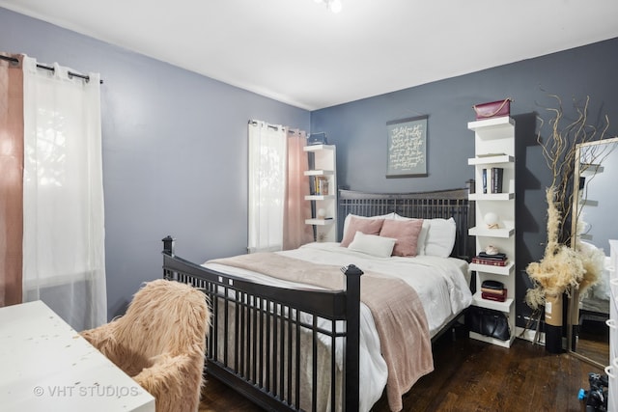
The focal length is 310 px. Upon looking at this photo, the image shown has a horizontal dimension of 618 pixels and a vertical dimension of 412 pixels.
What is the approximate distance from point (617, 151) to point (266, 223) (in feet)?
10.6

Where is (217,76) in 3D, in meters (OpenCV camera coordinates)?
(-0.96, -1.37, 3.31)

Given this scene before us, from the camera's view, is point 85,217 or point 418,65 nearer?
point 85,217

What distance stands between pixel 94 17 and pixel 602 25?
3.71 metres

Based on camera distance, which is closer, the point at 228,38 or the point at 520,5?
the point at 520,5

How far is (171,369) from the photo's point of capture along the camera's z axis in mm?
969

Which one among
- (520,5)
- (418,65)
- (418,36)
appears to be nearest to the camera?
(520,5)

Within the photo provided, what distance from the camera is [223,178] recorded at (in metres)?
3.43

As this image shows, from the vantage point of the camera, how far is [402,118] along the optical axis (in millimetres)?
3689

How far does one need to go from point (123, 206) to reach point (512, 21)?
11.0 feet

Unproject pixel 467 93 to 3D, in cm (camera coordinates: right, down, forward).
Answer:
(163, -116, 323)

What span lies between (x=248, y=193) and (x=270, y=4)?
2.03m

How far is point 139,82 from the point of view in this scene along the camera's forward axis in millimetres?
2771

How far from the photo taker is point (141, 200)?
2.77m

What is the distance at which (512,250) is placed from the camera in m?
2.89

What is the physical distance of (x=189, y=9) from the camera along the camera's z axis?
214cm

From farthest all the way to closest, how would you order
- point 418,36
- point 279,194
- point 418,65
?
point 279,194 → point 418,65 → point 418,36

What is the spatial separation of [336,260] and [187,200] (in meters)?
1.58

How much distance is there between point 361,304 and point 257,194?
7.46 feet

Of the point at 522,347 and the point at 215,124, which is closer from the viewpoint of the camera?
the point at 522,347

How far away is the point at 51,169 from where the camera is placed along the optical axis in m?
2.24

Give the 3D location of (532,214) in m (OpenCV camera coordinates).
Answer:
(2.04, 0.08, 2.86)

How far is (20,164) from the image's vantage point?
6.81ft
